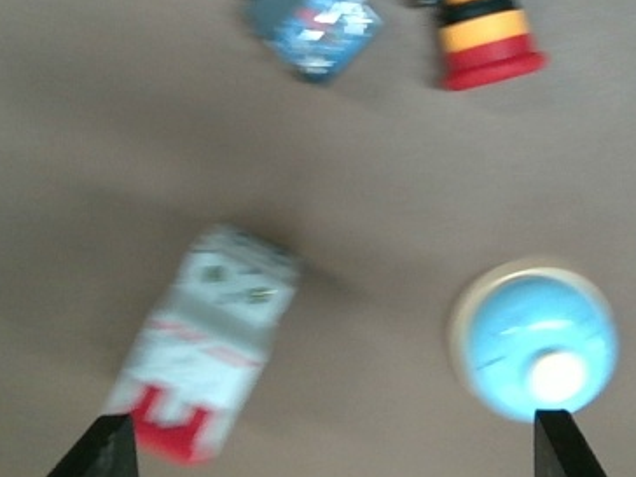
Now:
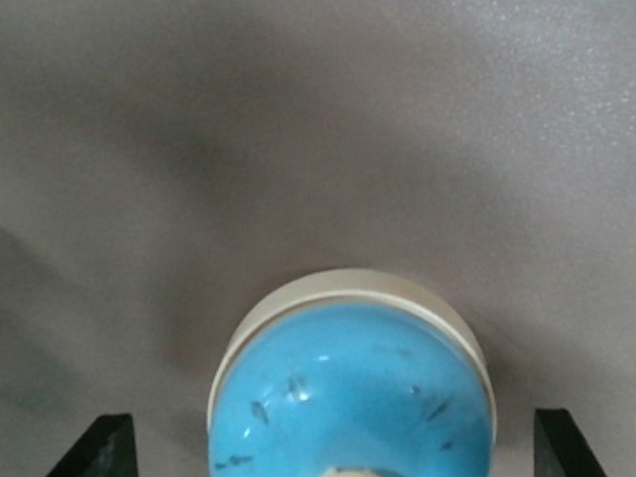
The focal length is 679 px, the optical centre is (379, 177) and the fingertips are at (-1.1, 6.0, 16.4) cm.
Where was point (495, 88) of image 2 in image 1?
[586, 154]
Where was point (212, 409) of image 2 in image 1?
[464, 339]
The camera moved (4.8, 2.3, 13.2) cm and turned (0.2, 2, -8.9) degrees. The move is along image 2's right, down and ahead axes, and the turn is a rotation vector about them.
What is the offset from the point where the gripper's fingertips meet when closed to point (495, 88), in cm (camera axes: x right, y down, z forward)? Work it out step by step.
In image 1: (586, 154)
Lens distortion: small
With the camera's turn undone = (586, 154) rotated by (-0.2, -2, 8.9) degrees = (561, 187)
Disparity in y = 187 - 88 = 99 px
Pixels from centre = 187 - 177 = 10 px
Depth = (focal length * move down - pixels from centre * move ahead) / disparity = (679 * 2.3 - 10 * 13.2) / 99 = (1561.7 - 132) / 99 = 1429.7 / 99 = 14.4 cm
Right of the camera = (x - centre x) * depth / focal length = (495 - 379) * 14.4 / 679 = 2.5 cm
Down from the camera = (y - centre y) * depth / focal length = (88 - 177) * 14.4 / 679 = -1.9 cm
Offset = (right, down, depth) - fingertips = (2.5, -1.9, 14.4) - (-1.1, 6.0, 16.4) = (3.6, -7.9, -2.0) cm
If I closed now, would that point be between the fingertips? no
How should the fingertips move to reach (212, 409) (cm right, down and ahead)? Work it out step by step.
In image 1: (464, 339)
Lens distortion: small
With the camera's turn undone = (464, 339) rotated by (-0.2, -2, 8.9) degrees = (414, 350)
Disparity in x = 414 - 212 = 202 px
Pixels from centre = 414 - 379 = 35 px
Depth = (focal length * move right - pixels from centre * move ahead) / disparity = (679 * 4.8 - 35 * 13.2) / 202 = (3259.2 - 462) / 202 = 2797.2 / 202 = 13.8 cm
Right of the camera = (x - centre x) * depth / focal length = (212 - 379) * 13.8 / 679 = -3.4 cm
Down from the camera = (y - centre y) * depth / focal length = (409 - 177) * 13.8 / 679 = 4.7 cm
Offset = (right, down, depth) - fingertips = (-3.4, 4.7, 13.8) - (-1.1, 6.0, 16.4) = (-2.3, -1.3, -2.6) cm
If I closed now, would that point be between the fingertips? maybe
